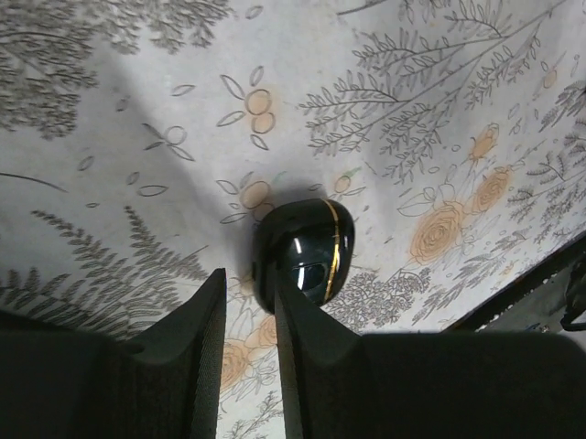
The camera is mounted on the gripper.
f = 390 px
lens-to-point x=342, y=247 distance: 6 inches.
distance between point x=6, y=242 and point x=342, y=247: 5 inches.
point x=473, y=134 behind point x=309, y=391 (depth): 6 inches.
farther from viewpoint point x=6, y=242 vs point x=169, y=285: Point x=169, y=285.
